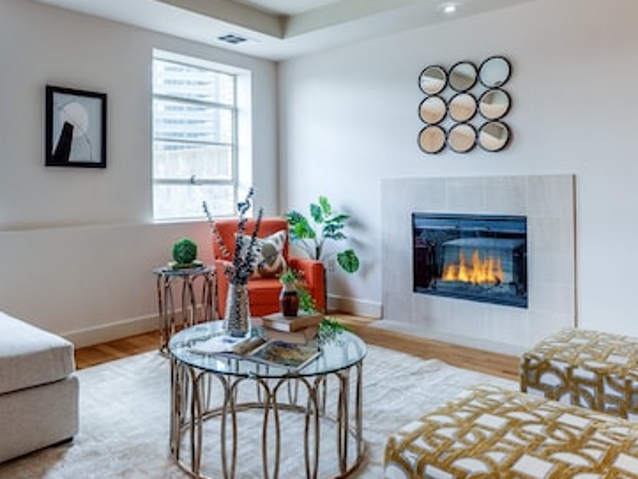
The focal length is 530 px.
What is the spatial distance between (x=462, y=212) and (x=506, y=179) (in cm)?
43

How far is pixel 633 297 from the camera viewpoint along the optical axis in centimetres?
390

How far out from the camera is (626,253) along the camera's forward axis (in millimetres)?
3898

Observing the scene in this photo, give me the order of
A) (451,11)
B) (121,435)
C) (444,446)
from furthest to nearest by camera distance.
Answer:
(451,11), (121,435), (444,446)

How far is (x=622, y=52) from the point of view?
149 inches

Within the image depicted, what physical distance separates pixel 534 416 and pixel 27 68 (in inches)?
144

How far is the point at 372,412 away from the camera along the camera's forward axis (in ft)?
9.62

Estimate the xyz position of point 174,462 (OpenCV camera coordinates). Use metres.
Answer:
(-0.63, 0.94, 2.33)

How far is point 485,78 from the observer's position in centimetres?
429

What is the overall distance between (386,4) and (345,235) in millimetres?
2128

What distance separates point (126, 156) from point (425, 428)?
3356mm

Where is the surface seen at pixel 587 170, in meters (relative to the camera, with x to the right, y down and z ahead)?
(1.84, -0.50, 3.99)

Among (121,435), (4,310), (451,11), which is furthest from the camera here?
(451,11)

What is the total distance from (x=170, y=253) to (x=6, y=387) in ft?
7.69

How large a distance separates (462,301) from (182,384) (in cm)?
281

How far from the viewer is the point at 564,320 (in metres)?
4.12

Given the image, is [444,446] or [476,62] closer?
[444,446]

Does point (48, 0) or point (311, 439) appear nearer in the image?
point (311, 439)

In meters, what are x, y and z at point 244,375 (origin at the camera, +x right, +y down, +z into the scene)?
(-0.29, 0.50, 2.03)

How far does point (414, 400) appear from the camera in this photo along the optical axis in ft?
10.3

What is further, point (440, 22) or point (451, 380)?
point (440, 22)

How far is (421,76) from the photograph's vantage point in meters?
4.58

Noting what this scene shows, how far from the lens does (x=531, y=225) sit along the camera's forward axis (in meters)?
4.22
